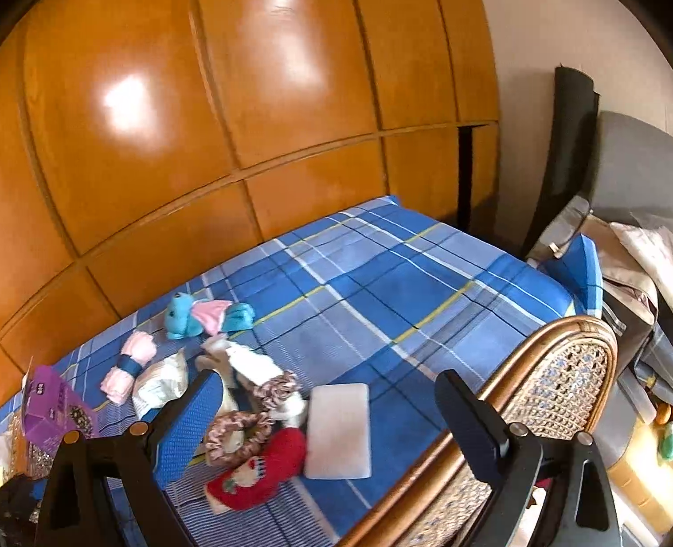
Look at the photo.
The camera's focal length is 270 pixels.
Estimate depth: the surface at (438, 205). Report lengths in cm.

Roughly 84.6 centimeters.

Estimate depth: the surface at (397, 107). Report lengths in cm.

Roughly 60.4 centimeters.

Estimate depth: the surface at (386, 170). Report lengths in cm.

Roughly 67.5 centimeters.

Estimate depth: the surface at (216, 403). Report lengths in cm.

Roughly 9.3 centimeters.

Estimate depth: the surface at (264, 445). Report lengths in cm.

Roughly 20.3 centimeters.

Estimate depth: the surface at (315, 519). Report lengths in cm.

Roughly 15.6 centimeters.

